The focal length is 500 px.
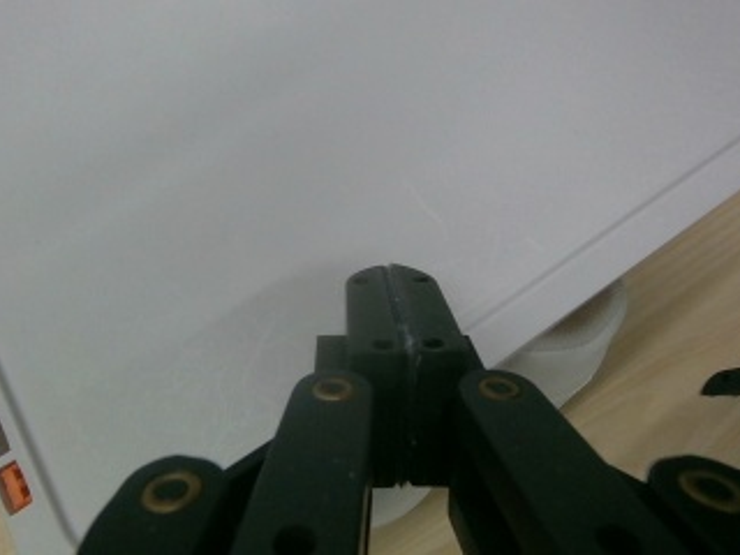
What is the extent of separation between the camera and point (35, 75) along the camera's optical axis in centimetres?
13.5

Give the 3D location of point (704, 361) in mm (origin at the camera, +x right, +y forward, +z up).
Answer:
(181, 282, -46)

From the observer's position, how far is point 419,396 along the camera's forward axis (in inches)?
3.03

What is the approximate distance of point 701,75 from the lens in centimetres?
13.8

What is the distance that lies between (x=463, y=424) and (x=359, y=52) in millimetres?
110

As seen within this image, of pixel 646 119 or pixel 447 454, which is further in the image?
pixel 646 119

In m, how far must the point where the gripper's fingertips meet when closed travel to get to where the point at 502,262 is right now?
0.031

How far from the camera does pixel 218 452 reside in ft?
0.346

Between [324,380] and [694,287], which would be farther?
[694,287]

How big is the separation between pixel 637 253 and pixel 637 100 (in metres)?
0.044

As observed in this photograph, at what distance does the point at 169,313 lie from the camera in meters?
0.115

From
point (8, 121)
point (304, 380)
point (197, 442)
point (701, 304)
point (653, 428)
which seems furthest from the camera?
point (701, 304)

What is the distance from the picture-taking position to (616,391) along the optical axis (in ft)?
0.907

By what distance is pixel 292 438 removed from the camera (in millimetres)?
61

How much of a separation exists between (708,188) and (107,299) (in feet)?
0.485

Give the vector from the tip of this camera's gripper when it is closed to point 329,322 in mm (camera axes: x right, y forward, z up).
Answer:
(-12, 1, -3)

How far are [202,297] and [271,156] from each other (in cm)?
4.1

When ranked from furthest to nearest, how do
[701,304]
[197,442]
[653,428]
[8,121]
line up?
[701,304], [653,428], [8,121], [197,442]

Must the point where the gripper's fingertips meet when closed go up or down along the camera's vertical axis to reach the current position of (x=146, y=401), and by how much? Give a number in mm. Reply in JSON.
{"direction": "down", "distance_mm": 20}

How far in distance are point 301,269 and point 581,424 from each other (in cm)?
21.3

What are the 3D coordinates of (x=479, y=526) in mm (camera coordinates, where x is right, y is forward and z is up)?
(15, 68, -34)

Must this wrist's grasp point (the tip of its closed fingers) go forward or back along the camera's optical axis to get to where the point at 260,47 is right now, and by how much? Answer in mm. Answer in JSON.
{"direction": "forward", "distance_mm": 26}

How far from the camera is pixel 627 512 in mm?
51

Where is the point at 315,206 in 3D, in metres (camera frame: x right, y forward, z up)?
(-0.014, 0.125, 0.018)

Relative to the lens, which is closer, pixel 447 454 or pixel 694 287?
pixel 447 454

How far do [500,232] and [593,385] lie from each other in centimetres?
19.1

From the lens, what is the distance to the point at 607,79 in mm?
137
